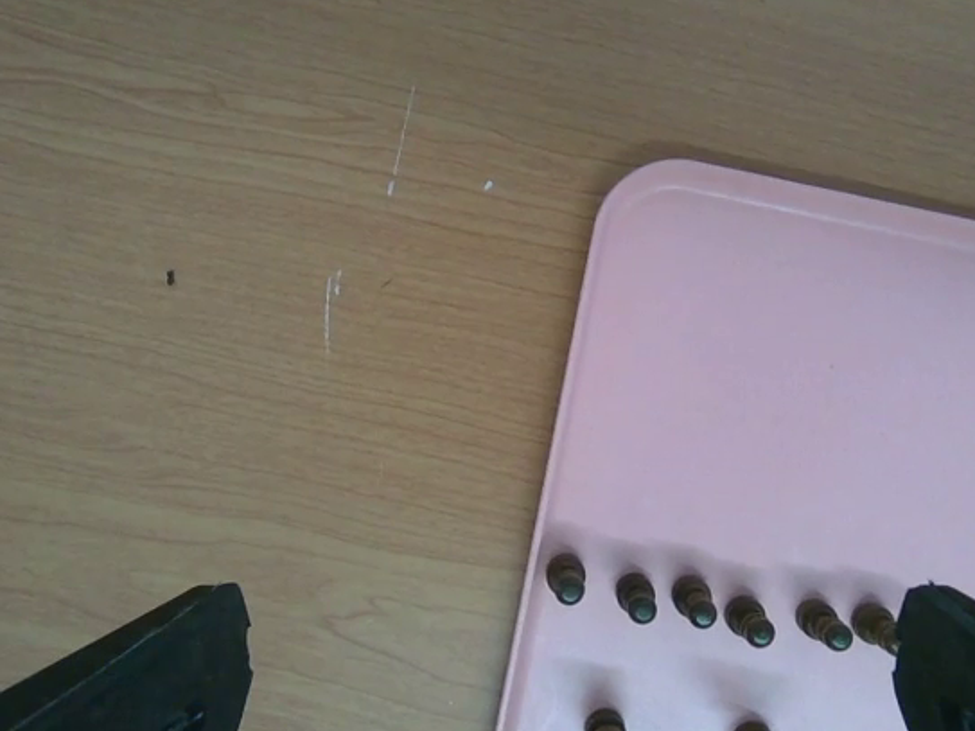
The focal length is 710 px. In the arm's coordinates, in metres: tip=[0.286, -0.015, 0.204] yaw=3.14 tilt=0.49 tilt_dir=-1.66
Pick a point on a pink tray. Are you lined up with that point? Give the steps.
Pink tray: pixel (839, 397)
Where the gripper would land: (553, 487)
Error right in the image ≈ 0.119 m
Error up in the image ≈ 0.035 m
Image right, in the arm's axes = (cos(yaw), sin(yaw)) = (cos(3.14), sin(3.14)) = (-1.000, 0.002)
Image up, in the arm's axes = (-sin(yaw), cos(yaw)) = (-0.002, -1.000)
Move = error right × image right + error up × image up = 0.119 × (-1.000, 0.002) + 0.035 × (-0.002, -1.000) = (-0.119, -0.035) m
Goal = tip + move = (0.286, -0.015) + (-0.119, -0.035) = (0.167, -0.050) m
Length of the move = √((-0.119)² + (-0.035)²) = 0.124 m
Lined up (within 0.02 m)? 0.124 ≥ 0.02, so no
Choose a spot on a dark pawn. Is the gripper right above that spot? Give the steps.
Dark pawn: pixel (747, 622)
Where the gripper would land: (553, 487)
Error right in the image ≈ 0.074 m
Error up in the image ≈ -0.051 m
Image right, in the arm's axes = (cos(yaw), sin(yaw)) = (cos(3.14), sin(3.14)) = (-1.000, 0.002)
Image up, in the arm's axes = (-sin(yaw), cos(yaw)) = (-0.002, -1.000)
Move = error right × image right + error up × image up = 0.074 × (-1.000, 0.002) + (-0.051) × (-0.002, -1.000) = (-0.074, 0.051) m
Goal = tip + move = (0.286, -0.015) + (-0.074, 0.051) = (0.212, 0.036) m
Length of the move = √((-0.074)² + 0.051²) = 0.090 m
Lined up (within 0.02 m)? 0.090 ≥ 0.02, so no
